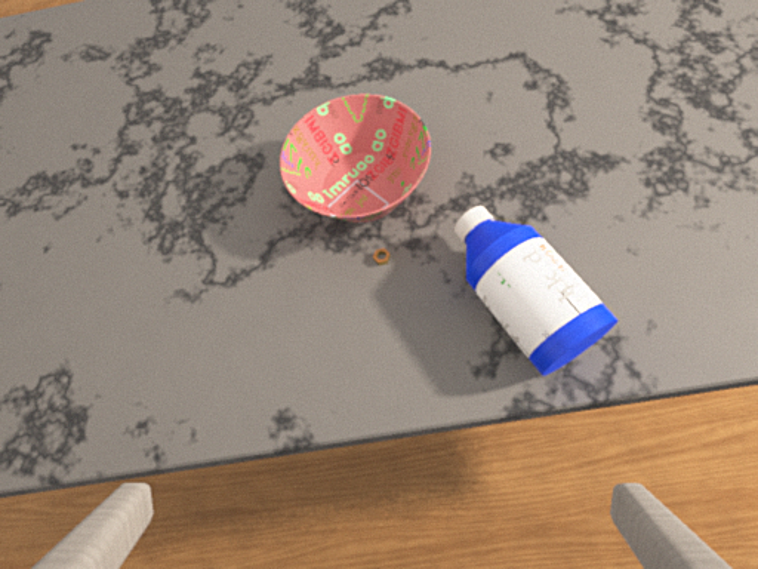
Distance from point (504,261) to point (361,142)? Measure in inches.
7.7 inches
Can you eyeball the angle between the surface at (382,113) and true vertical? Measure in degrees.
26 degrees
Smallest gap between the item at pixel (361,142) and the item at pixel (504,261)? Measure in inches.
1.7 inches
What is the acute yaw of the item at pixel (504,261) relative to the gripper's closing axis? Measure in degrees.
58 degrees
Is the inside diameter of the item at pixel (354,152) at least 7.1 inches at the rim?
no
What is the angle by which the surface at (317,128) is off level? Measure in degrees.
63 degrees
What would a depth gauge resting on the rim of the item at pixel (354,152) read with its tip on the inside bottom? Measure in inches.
1.9 inches
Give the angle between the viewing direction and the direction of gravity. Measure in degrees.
26 degrees
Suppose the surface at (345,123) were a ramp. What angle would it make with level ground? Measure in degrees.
63 degrees
